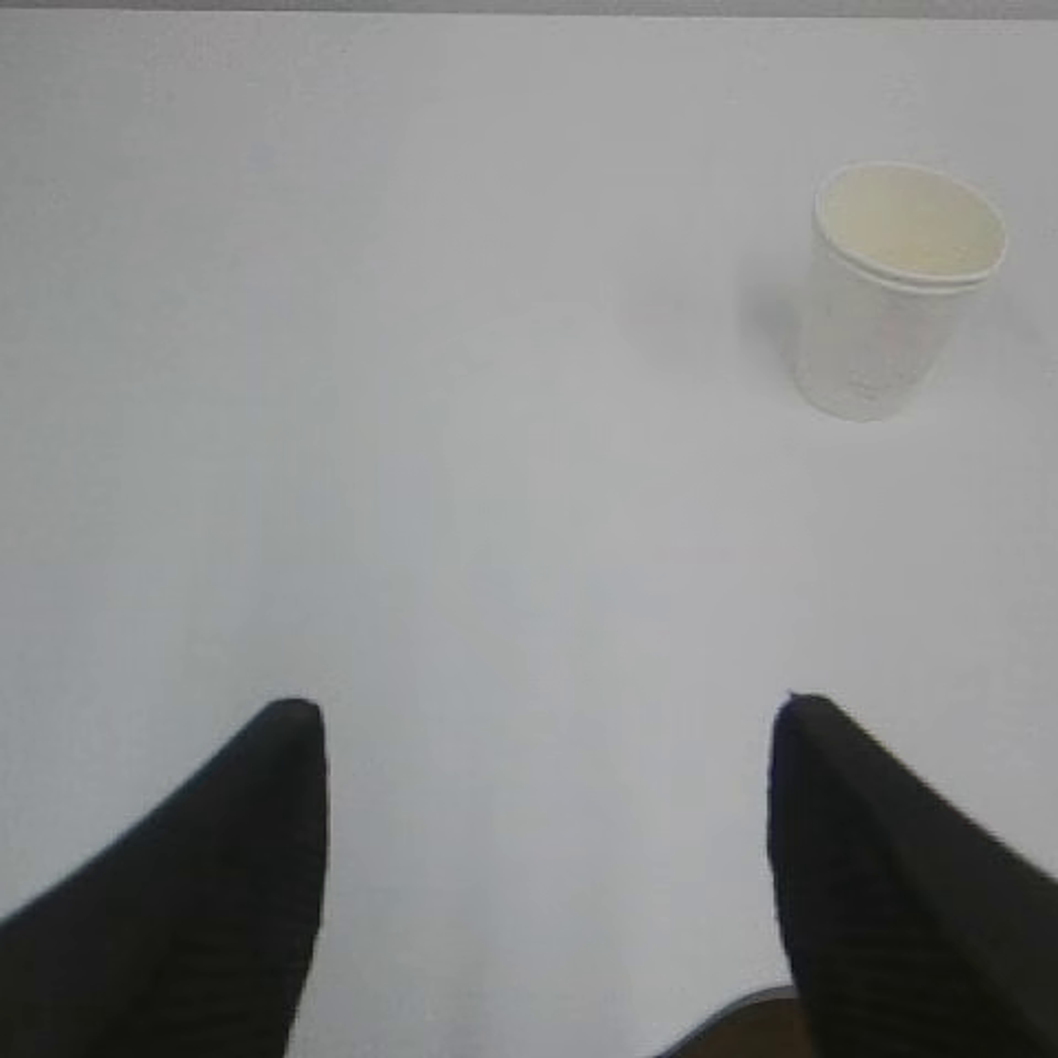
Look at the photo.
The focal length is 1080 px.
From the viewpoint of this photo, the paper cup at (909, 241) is 46.4cm away.
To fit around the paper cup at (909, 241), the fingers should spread 6.1cm.
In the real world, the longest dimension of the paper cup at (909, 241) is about 10.3cm.
